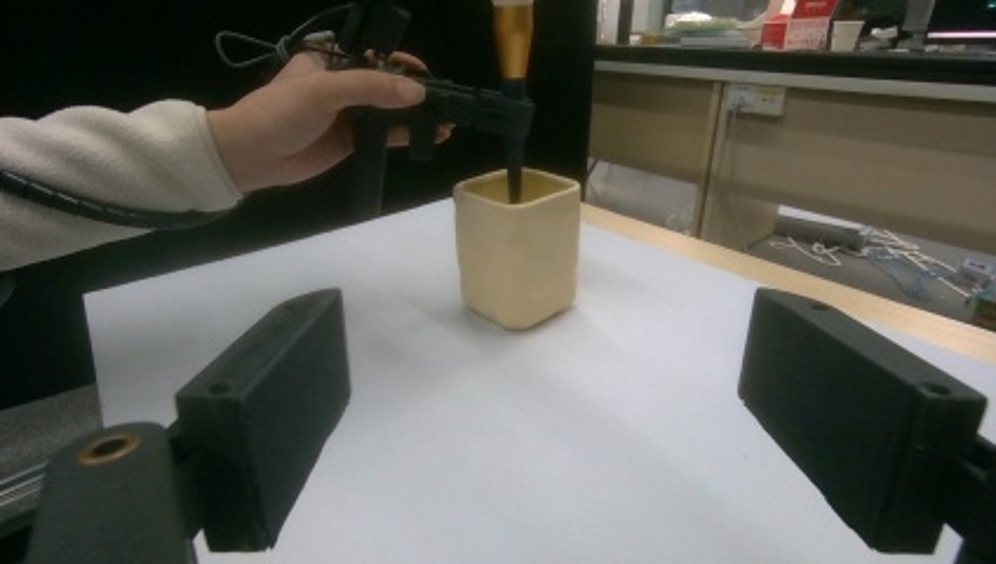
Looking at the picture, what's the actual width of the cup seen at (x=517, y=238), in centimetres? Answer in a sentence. For the cup seen at (x=517, y=238), the width is 9.4cm.
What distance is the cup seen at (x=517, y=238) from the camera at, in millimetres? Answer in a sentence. The cup seen at (x=517, y=238) is at a depth of 371mm.
